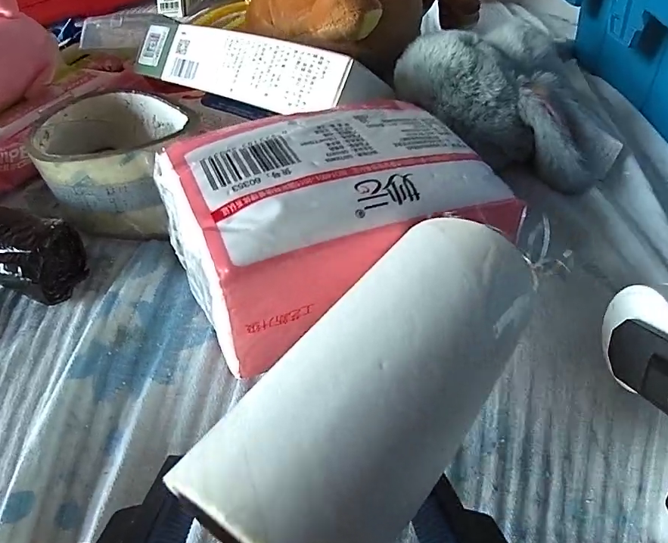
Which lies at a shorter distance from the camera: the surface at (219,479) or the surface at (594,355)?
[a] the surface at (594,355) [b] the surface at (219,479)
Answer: [b] the surface at (219,479)
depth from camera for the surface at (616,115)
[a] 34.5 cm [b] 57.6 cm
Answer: [a] 34.5 cm
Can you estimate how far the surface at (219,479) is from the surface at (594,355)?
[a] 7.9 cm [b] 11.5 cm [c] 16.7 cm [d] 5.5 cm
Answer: [c] 16.7 cm
